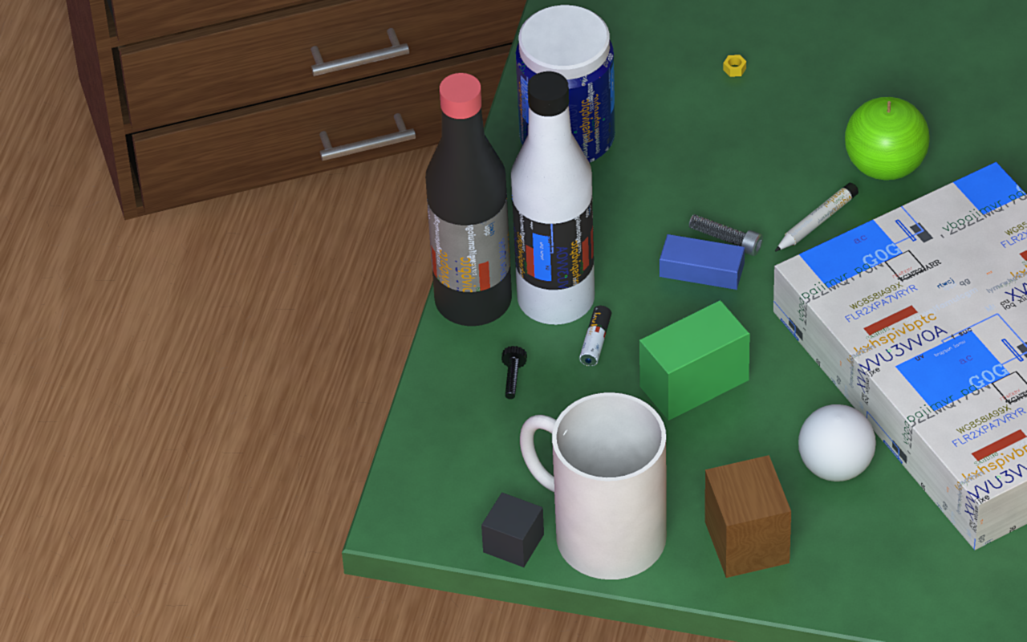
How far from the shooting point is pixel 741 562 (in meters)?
2.830

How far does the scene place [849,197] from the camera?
3068mm

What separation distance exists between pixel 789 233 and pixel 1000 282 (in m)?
0.184

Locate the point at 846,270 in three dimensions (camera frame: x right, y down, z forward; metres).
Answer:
(0.252, -0.038, 2.956)

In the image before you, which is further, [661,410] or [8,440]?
[8,440]

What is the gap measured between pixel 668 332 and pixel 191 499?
107.8 cm

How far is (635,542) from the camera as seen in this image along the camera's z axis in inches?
110.77

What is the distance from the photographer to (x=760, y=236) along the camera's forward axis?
3.032 meters

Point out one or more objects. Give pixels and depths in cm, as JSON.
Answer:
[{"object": "nut", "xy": [734, 62], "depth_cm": 317.6}, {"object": "mug", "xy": [605, 483], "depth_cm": 275.6}]

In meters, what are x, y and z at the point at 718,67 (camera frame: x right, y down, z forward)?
(0.166, -0.205, 3.177)

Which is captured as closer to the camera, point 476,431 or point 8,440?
point 476,431

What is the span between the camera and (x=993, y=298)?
2933 millimetres

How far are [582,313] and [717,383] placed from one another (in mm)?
131

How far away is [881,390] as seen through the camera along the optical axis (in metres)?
2.879

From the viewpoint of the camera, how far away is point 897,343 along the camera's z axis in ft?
9.538

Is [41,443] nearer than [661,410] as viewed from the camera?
No

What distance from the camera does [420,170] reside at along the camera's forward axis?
4.173 meters

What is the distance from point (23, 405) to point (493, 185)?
119.4 cm
